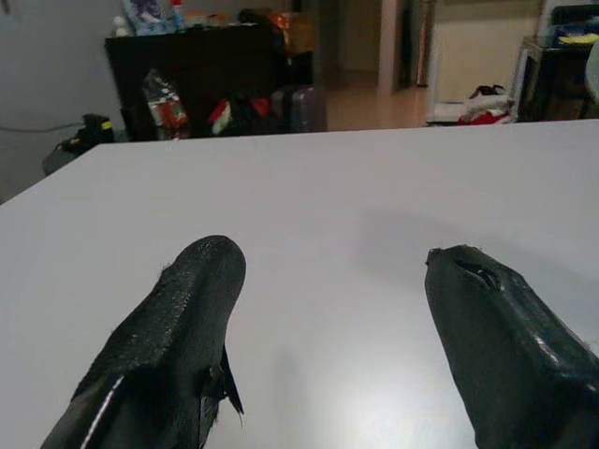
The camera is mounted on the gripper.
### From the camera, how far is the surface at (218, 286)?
8.3 centimeters

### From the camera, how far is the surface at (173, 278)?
7.6 centimeters

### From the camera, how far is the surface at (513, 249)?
31.5 centimeters

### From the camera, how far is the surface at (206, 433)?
7.6 centimeters

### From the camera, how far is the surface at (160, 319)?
6.5 centimeters

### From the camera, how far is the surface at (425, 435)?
18.4 centimeters

